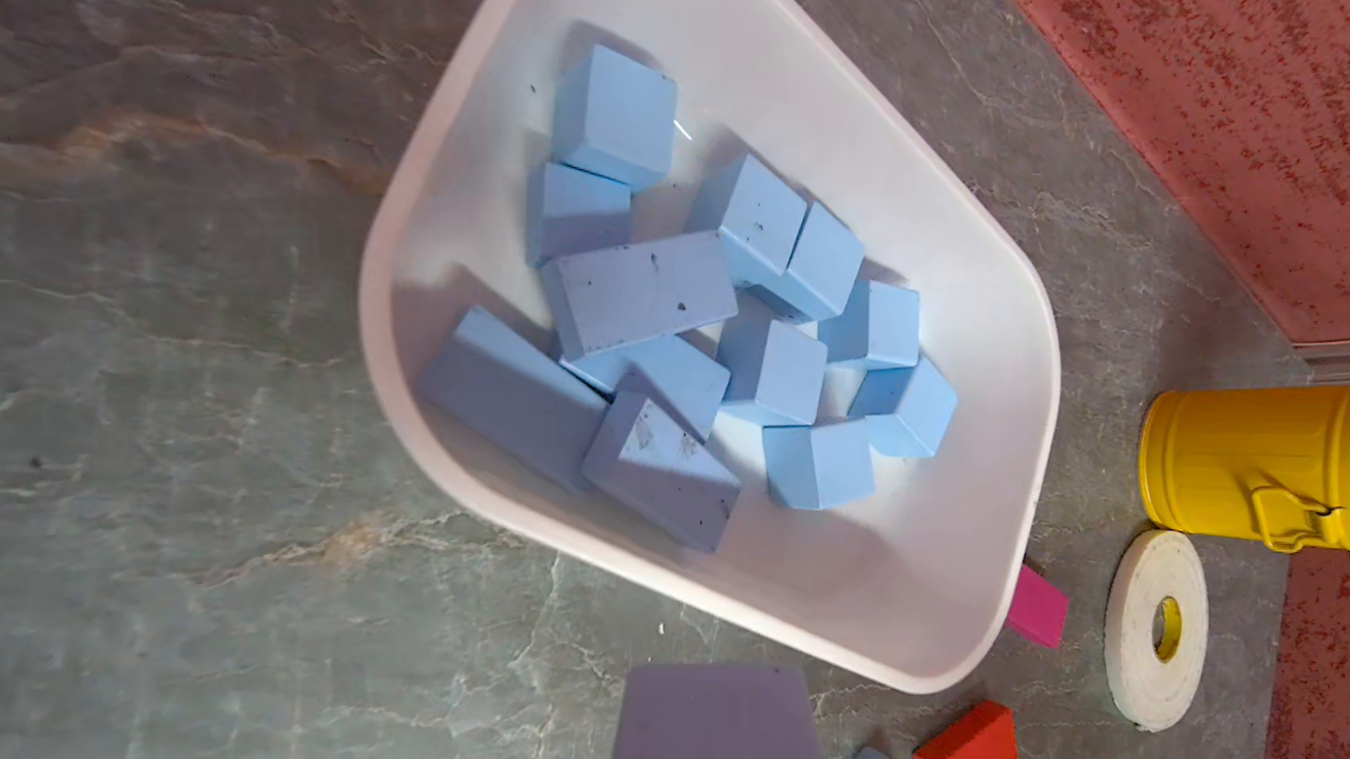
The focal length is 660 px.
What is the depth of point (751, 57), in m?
0.214
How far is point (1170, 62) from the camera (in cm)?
39.8
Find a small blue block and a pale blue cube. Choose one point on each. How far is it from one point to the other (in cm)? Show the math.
Small blue block: at (614, 127), depth ≈ 20.4 cm
Pale blue cube: at (908, 401), depth ≈ 27.5 cm
Difference in the image plane ≈ 13.4 cm
Depth difference = 27.5 - 20.4 = 7.1 cm
Total distance = sqrt(difference in the image plane^2 + depth difference^2) = sqrt(13.4^2 + 7.1^2) = 15.2 cm
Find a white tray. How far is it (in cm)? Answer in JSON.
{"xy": [875, 584], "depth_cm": 28.9}
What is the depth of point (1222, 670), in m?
0.513
